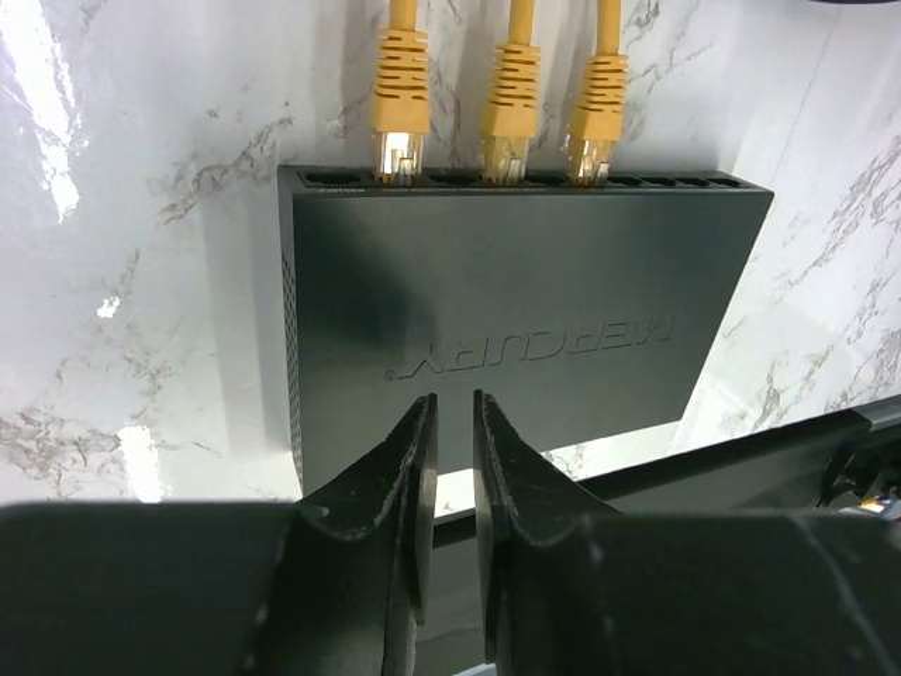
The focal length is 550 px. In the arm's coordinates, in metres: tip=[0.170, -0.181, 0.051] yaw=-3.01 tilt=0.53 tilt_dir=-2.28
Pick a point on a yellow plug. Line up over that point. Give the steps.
Yellow plug: pixel (399, 113)
Going straight down, the gripper lands at: (425, 371)
Gap right in the picture ≈ -0.002 m
Gap up in the picture ≈ 0.072 m
Picture right, in the arm's axes = (cos(yaw), sin(yaw)) = (cos(-3.01), sin(-3.01)) = (-0.991, -0.131)
Picture up, in the arm's axes = (-sin(yaw), cos(yaw)) = (0.131, -0.991)
Move = gap right × picture right + gap up × picture up = -0.002 × (-0.991, -0.131) + 0.072 × (0.131, -0.991) = (0.011, -0.071) m
Goal = tip + move = (0.170, -0.181) + (0.011, -0.071) = (0.181, -0.252) m
Distance to move = √(0.011² + (-0.071)²) = 0.072 m
Lined up before moving (within 0.02 m)? 0.072 ≥ 0.02, so no
